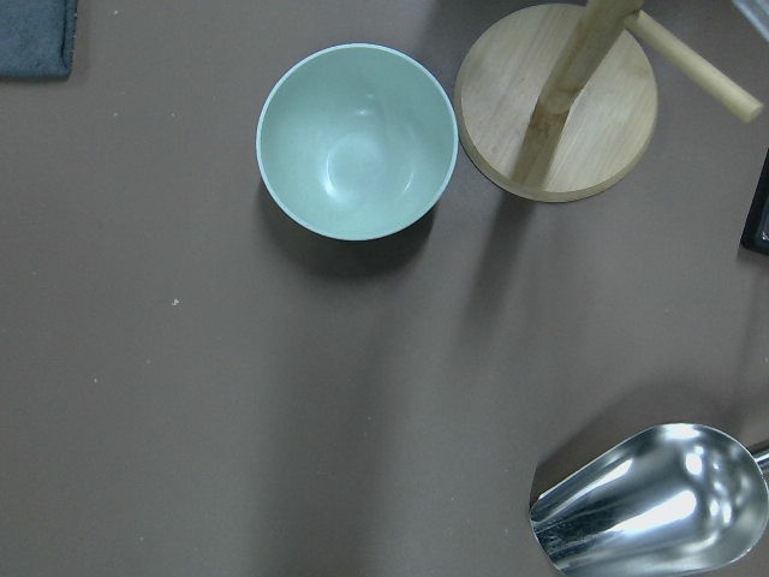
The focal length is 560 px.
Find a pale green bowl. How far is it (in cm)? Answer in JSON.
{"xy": [357, 141], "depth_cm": 41.7}
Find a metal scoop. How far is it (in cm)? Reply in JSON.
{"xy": [656, 505], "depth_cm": 37.8}
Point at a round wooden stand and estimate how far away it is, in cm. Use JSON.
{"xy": [559, 103], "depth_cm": 39.1}
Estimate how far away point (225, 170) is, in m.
0.43
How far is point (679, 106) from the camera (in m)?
0.42
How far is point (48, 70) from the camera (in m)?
0.43
